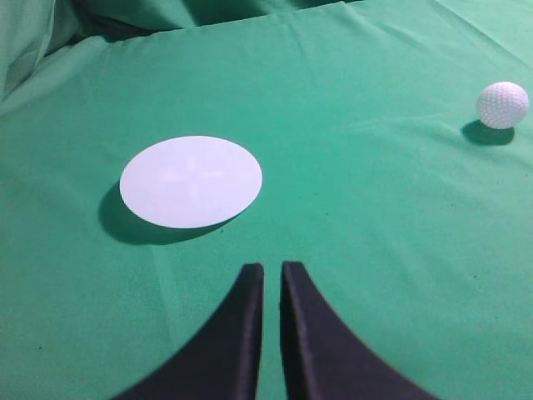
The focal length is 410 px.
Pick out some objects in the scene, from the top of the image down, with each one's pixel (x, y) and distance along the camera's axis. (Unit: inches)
white golf ball: [501, 105], 13.5 in
white round plate: [197, 181], 13.7 in

